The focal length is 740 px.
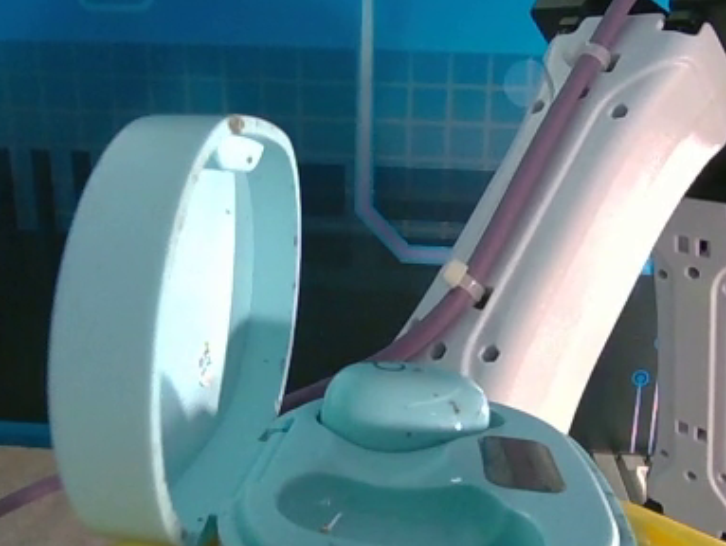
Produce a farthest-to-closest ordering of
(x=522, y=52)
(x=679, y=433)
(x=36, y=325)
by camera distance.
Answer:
(x=36, y=325), (x=522, y=52), (x=679, y=433)

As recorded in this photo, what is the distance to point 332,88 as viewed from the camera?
0.72 meters

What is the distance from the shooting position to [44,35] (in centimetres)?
74.5

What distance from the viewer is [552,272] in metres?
0.23

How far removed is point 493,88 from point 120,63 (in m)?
0.37

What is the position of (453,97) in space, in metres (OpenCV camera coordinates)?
(0.088, -0.168, 0.704)

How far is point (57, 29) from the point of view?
29.19 inches

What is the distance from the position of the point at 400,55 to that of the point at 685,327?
0.44m

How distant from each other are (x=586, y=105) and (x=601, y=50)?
22 millimetres

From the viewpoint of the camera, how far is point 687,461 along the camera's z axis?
1.231ft

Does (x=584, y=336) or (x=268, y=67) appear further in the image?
(x=268, y=67)

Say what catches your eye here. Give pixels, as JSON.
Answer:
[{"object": "lid", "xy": [171, 321]}]

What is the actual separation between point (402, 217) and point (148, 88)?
11.06 inches

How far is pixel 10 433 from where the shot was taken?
2.780 ft

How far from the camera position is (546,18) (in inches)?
11.47

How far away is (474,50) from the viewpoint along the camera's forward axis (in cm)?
69.1

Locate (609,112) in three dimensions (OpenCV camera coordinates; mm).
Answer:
(83, -54, 244)

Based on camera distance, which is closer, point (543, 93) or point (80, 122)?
point (543, 93)
